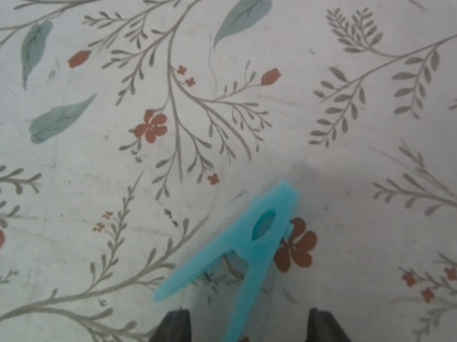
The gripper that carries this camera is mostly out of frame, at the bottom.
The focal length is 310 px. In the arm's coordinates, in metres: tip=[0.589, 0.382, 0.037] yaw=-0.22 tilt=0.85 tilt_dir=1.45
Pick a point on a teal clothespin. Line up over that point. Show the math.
Teal clothespin: pixel (250, 248)
Where the gripper would land: (251, 329)
Error right in the picture: about 0.001 m
Error up in the picture: about 0.023 m
Picture right, in the arm's axes = (cos(yaw), sin(yaw)) = (cos(-0.22), sin(-0.22)) = (0.976, -0.218)
Picture up, in the arm's axes = (-sin(yaw), cos(yaw)) = (0.218, 0.976)
Move = error right * picture right + error up * picture up = 0.001 * (0.976, -0.218) + 0.023 * (0.218, 0.976) = (0.006, 0.022) m
Target = tip + move = (0.589, 0.382) + (0.006, 0.022) = (0.595, 0.404) m
Length of the move = sqrt(0.006^2 + 0.022^2) = 0.023 m
Lined up to begin with (within 0.02 m)? 0.023 >= 0.02, so no
